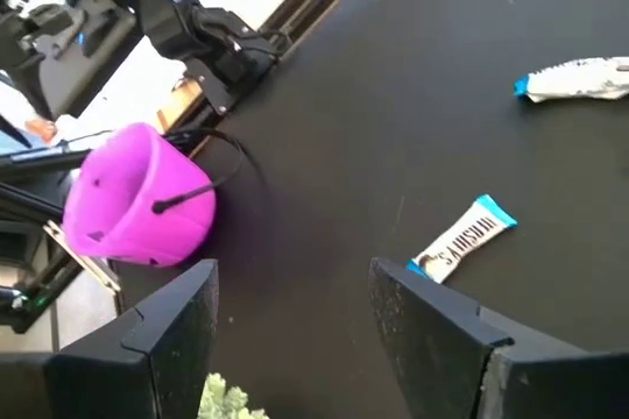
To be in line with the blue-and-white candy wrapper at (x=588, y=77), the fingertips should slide 24.7 centimeters right.
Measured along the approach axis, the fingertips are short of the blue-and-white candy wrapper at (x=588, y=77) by 22.0 centimeters.
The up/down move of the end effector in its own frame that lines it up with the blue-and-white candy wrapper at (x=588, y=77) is 5.0 centimeters up.
